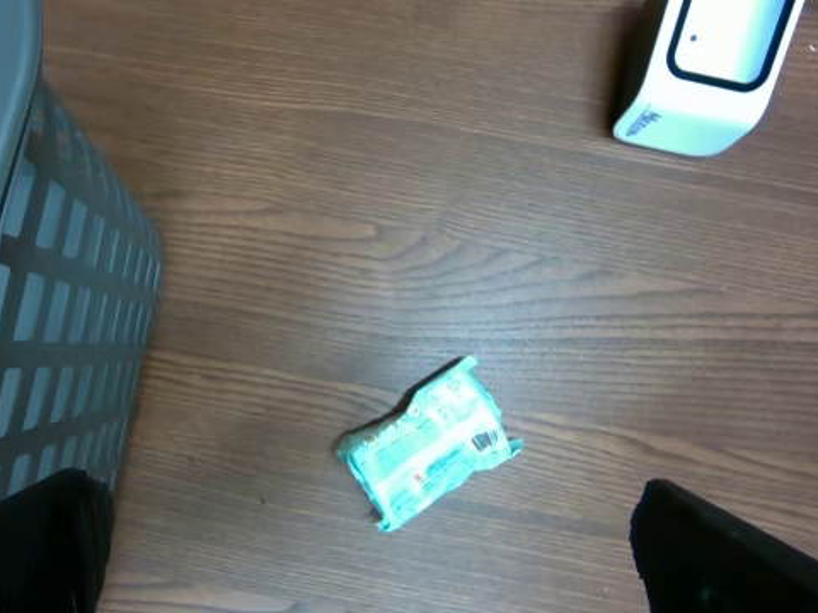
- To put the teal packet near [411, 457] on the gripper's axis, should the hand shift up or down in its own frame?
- Down.
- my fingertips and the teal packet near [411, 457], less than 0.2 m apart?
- No.
